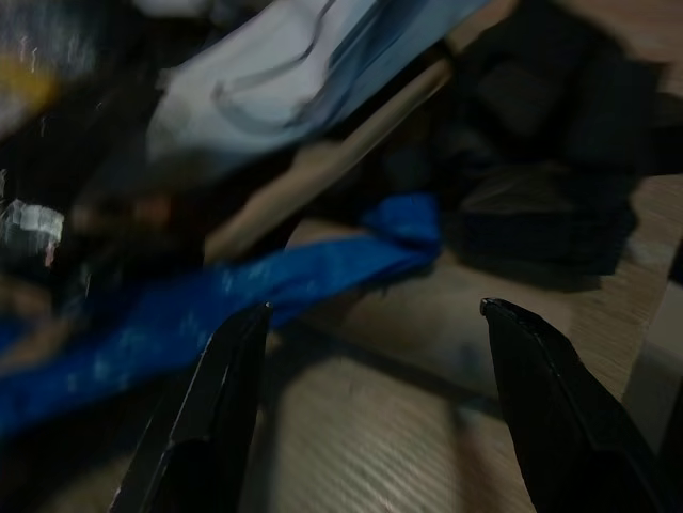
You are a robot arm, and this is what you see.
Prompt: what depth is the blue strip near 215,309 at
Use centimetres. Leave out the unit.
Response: 10.8

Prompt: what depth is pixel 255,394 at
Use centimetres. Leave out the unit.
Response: 8.9

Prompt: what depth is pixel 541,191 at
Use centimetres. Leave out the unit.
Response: 12.2

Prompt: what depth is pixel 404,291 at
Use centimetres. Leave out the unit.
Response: 12.7

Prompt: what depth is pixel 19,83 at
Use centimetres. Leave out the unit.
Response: 17.6

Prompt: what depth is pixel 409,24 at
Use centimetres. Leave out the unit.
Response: 14.7

